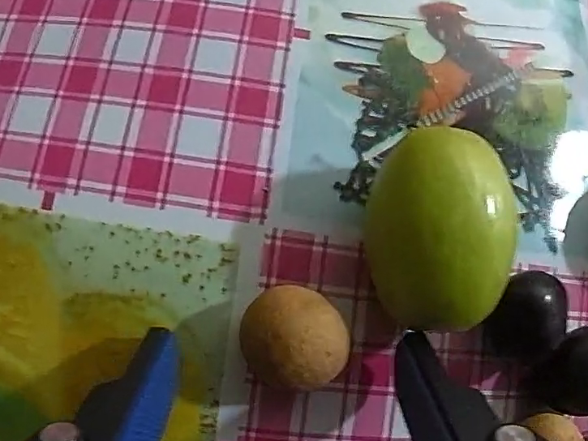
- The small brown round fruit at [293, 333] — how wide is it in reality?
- 0.026 m
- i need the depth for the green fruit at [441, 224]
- 0.105 m
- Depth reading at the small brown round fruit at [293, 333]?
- 0.108 m
